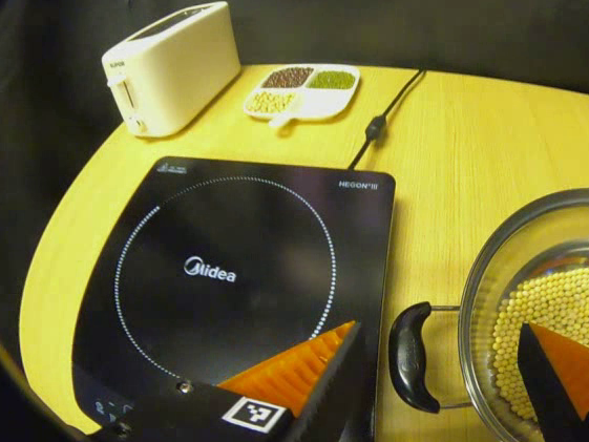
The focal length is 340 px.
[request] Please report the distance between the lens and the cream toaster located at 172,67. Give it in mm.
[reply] Around 394 millimeters.
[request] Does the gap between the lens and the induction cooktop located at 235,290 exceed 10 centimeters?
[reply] Yes.
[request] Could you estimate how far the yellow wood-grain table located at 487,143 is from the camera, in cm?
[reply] Its depth is about 33.5 centimeters.
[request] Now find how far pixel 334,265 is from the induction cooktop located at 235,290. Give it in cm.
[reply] ~7.6 centimeters
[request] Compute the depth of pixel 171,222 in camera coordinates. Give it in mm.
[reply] Roughly 296 millimeters from the viewpoint.
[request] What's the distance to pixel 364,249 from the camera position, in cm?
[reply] Around 24.0 centimeters.
